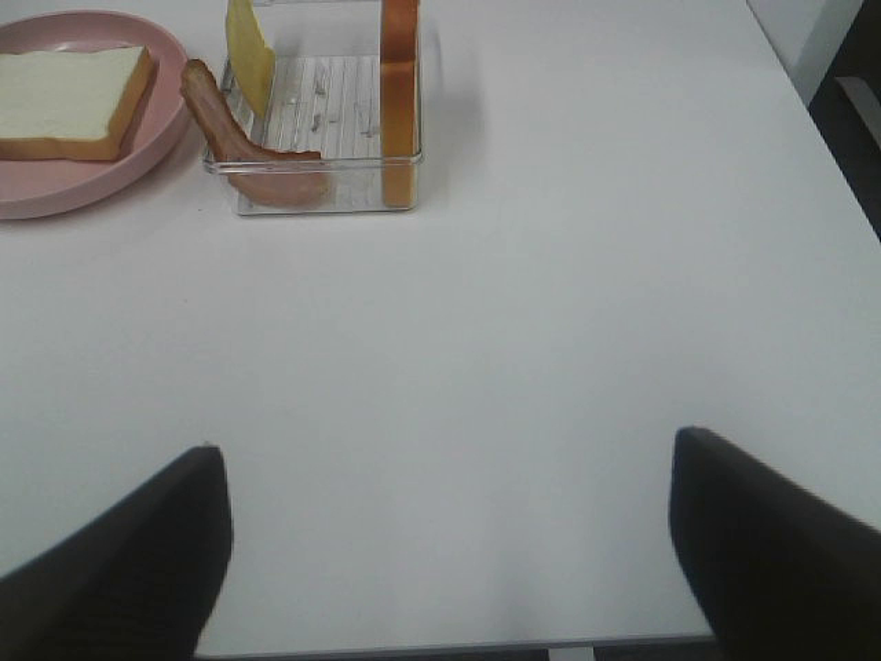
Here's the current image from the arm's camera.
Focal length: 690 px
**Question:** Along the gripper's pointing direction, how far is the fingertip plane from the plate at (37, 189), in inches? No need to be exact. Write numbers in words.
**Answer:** Fourteen inches

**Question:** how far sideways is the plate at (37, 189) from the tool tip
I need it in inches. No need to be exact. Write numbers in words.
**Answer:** Left: ten inches

